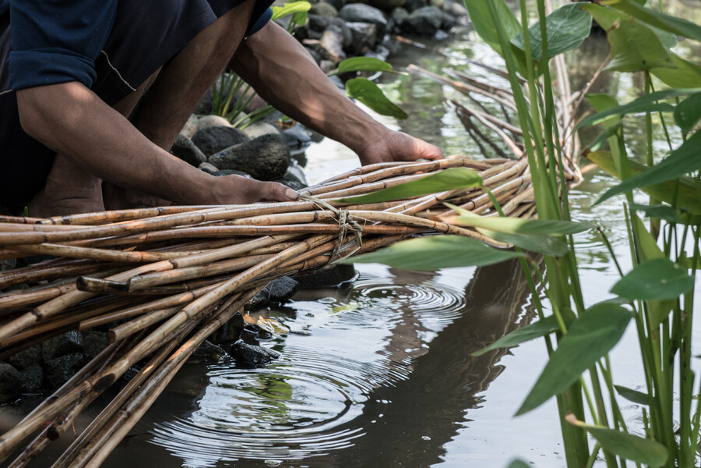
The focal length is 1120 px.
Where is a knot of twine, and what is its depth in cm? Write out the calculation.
Location: (342, 230)
Endpoints: (310, 195), (354, 253)
Apparent span = √((354 - 310)² + (253 - 195)²) = 73 px
Real span ≈ 11.6 cm
Distance from the camera = focal length × real span / apparent span = 1120 × 11.6 / 73 = 178.0 cm
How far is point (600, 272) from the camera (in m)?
2.418
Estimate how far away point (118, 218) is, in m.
1.641
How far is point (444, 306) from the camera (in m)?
2.260
